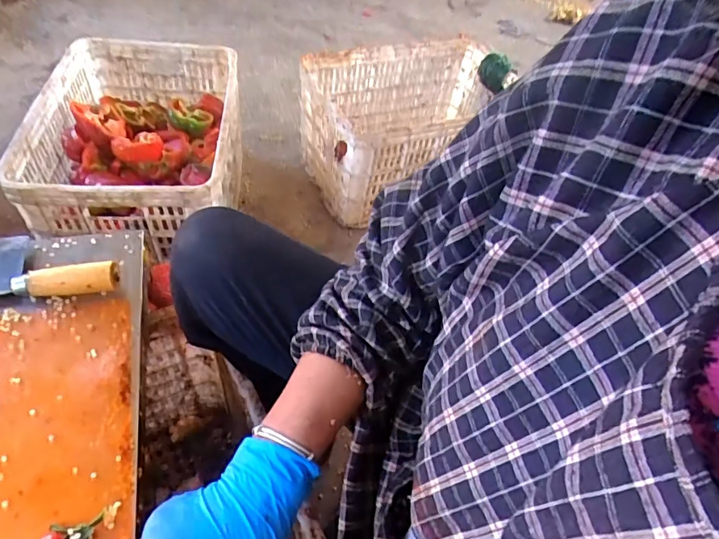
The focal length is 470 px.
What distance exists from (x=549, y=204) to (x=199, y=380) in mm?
677

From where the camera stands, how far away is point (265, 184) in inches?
48.42

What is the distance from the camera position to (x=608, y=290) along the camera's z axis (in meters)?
0.20

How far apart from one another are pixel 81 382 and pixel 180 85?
37.37 inches

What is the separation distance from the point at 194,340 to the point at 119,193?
1.291 feet

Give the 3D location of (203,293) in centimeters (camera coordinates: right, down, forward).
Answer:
(-15.8, 2.4, 47.6)

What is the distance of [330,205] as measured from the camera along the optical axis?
1178 millimetres

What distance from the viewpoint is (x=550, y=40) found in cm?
224.1

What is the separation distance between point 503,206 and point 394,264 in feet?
0.39

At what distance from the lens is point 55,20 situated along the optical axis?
1.82 meters

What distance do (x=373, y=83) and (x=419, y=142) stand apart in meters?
0.37

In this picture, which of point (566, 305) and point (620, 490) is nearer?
point (620, 490)

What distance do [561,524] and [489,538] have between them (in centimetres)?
8.4

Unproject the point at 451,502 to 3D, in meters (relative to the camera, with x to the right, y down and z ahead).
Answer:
(0.054, 0.136, 0.274)

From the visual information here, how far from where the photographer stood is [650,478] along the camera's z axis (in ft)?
0.50

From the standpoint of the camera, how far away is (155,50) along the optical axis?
1.10m

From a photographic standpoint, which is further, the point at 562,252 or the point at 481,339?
the point at 481,339

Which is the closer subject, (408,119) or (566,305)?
(566,305)

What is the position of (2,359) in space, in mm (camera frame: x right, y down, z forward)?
(-347, 88, 457)

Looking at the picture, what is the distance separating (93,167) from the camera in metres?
0.95

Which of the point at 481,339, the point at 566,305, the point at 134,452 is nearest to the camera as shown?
the point at 566,305

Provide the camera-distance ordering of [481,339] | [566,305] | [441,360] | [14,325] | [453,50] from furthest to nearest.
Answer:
[453,50] → [14,325] → [441,360] → [481,339] → [566,305]

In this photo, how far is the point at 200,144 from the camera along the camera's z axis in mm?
1077
